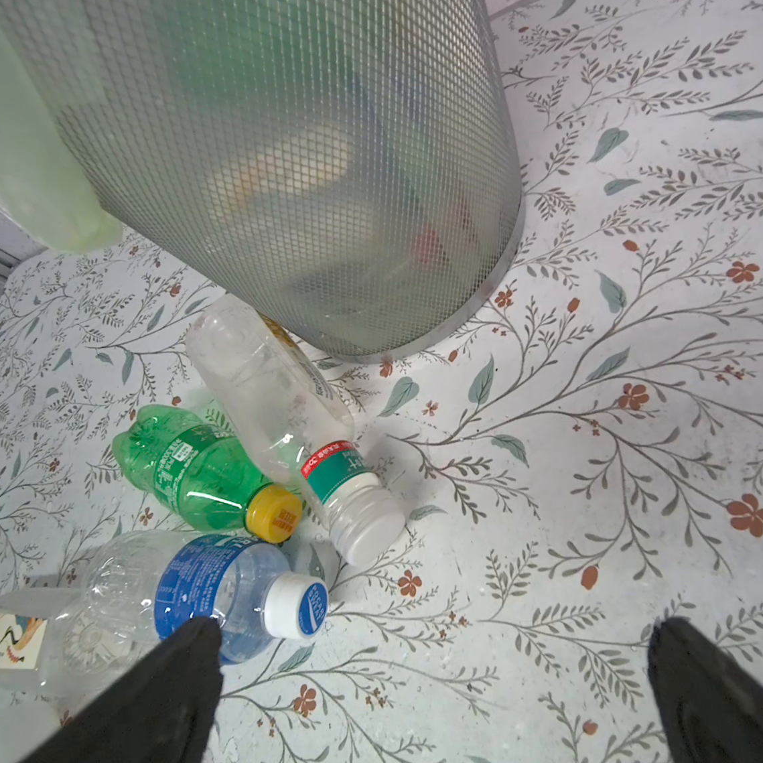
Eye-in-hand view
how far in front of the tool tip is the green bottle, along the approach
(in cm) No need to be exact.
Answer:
~18 centimetres
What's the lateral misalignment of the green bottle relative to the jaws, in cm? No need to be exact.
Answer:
17 centimetres left
